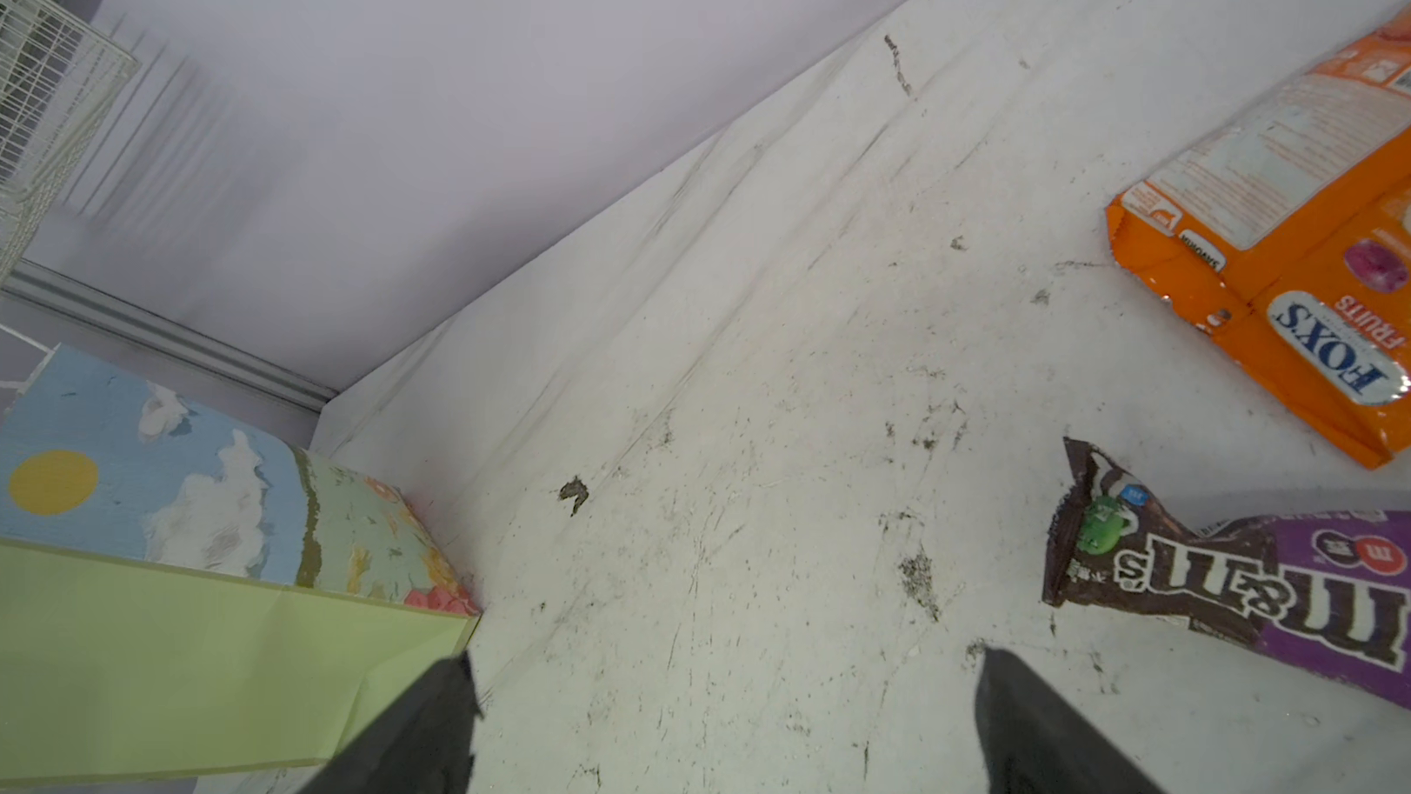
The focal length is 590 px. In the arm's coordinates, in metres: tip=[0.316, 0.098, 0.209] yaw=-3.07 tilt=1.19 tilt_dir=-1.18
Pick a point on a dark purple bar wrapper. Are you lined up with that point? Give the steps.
Dark purple bar wrapper: at (1337, 603)
Where the gripper would land if lowered vertically: (1021, 738)
Gap right in the image ≈ 0.102 m
Gap up in the image ≈ 0.027 m
Image right, in the arm's axes = (cos(yaw), sin(yaw)) = (cos(-3.07), sin(-3.07)) = (-0.997, -0.072)
Image up, in the arm's axes = (-sin(yaw), cos(yaw)) = (0.072, -0.997)
Move = gap right × image right + gap up × image up = 0.102 × (-0.997, -0.072) + 0.027 × (0.072, -0.997) = (-0.100, -0.034) m
Goal = tip + move = (0.316, 0.098) + (-0.100, -0.034) = (0.216, 0.064) m
Length of the move = √((-0.100)² + (-0.034)²) = 0.106 m
Lined up (within 0.02 m)? 0.106 ≥ 0.02, so no
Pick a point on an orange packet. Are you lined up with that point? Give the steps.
Orange packet: at (1354, 250)
Where the gripper would land if lowered vertically: (1021, 738)
Gap right in the image ≈ 0.152 m
Gap up in the image ≈ 0.126 m
Image right, in the arm's axes = (cos(yaw), sin(yaw)) = (cos(-3.07), sin(-3.07)) = (-0.997, -0.072)
Image up, in the arm's axes = (-sin(yaw), cos(yaw)) = (0.072, -0.997)
Move = gap right × image right + gap up × image up = 0.152 × (-0.997, -0.072) + 0.126 × (0.072, -0.997) = (-0.142, -0.137) m
Goal = tip + move = (0.316, 0.098) + (-0.142, -0.137) = (0.174, -0.039) m
Length of the move = √((-0.142)² + (-0.137)²) = 0.197 m
Lined up (within 0.02 m)? 0.197 ≥ 0.02, so no
